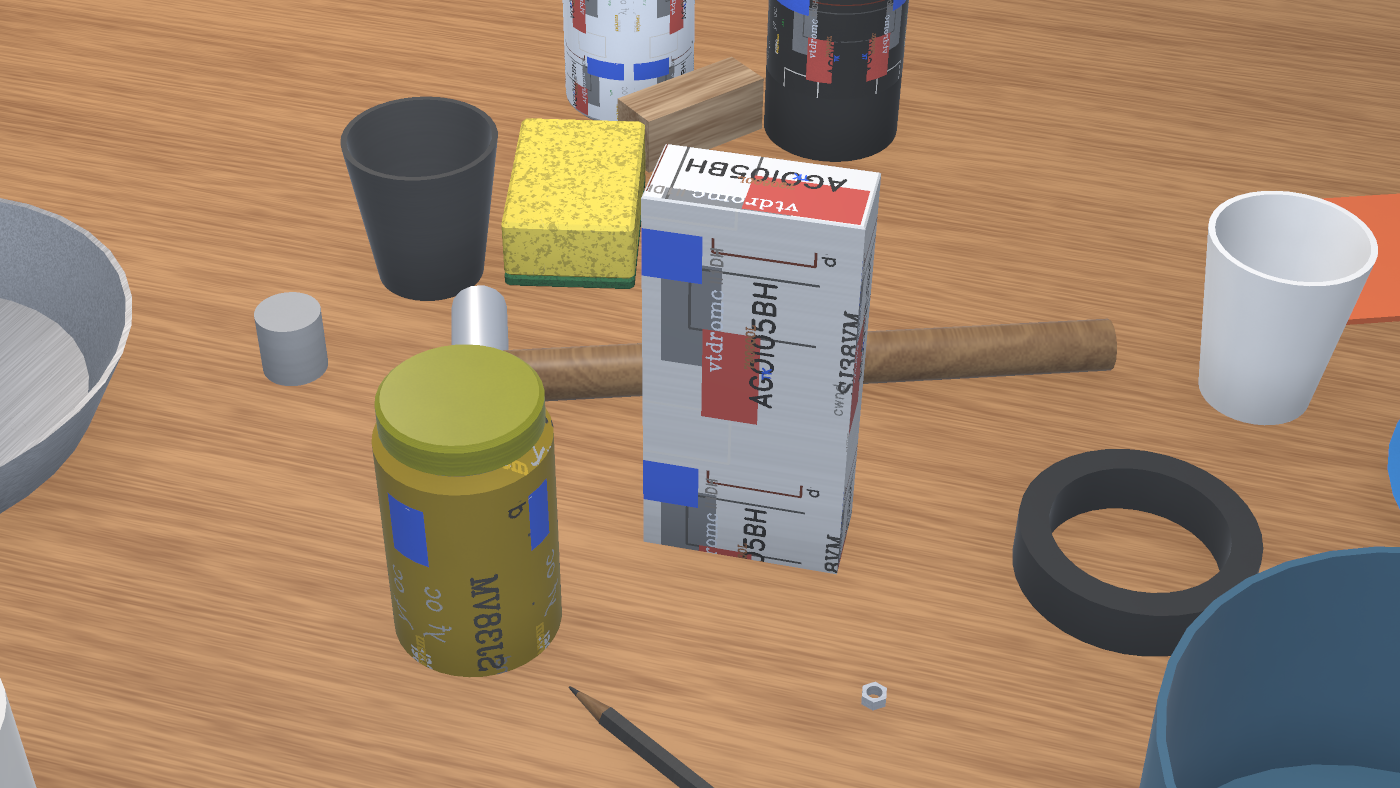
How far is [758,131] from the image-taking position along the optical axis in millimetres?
1100

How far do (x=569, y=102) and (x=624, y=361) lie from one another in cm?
27.3

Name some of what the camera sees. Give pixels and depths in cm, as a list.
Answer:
- cylinder [291,338]: 90.2 cm
- cup [1271,317]: 85.9 cm

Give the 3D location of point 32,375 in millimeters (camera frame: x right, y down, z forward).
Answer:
(-316, -9, 917)

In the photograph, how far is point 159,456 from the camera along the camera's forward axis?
34.67 inches

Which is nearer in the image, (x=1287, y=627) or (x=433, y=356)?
(x=1287, y=627)

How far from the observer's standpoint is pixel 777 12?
40.97 inches

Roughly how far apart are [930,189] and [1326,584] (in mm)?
424

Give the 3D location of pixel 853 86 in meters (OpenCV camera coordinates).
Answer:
(0.083, -0.166, 1.047)

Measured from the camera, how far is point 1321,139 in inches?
43.37

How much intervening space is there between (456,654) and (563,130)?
358 millimetres

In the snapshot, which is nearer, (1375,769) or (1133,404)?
(1375,769)

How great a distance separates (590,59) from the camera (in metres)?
1.08

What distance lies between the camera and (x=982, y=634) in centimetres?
80.2

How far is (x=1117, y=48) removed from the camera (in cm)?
117.8

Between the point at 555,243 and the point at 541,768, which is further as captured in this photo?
the point at 555,243

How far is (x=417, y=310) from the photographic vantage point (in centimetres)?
96.7

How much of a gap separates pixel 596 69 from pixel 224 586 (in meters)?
0.40
